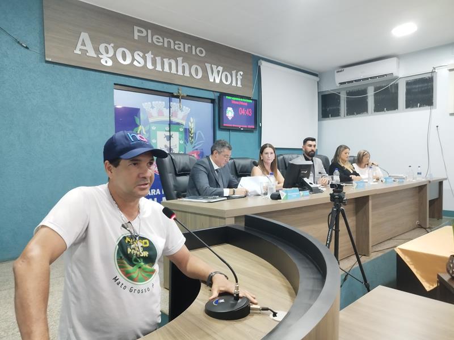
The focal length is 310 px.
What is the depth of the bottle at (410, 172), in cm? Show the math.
Opposite edges: (410, 164), (410, 180)
Real size parallel to the image plane ≈ 26.0 cm
Size in the image = 180 − 164 = 16 px
Depth = focal length × real size ÷ size in the image = 310 × 26.0 ÷ 16 = 503.8 cm
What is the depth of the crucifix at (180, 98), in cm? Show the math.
Opposite edges: (179, 87), (180, 109)
Real size parallel to the image plane ≈ 36.0 cm
Size in the image = √((180 − 179)² + (109 − 87)²) = 22 px
Depth = focal length × real size ÷ size in the image = 310 × 36.0 ÷ 22 = 507.3 cm
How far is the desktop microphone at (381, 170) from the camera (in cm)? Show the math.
Opposite edges: (370, 162), (388, 175)
Real size parallel to the image plane ≈ 34.8 cm
Size in the image = √((388 − 370)² + (175 − 162)²) = 22 px
Depth = focal length × real size ÷ size in the image = 310 × 34.8 ÷ 22 = 490.4 cm
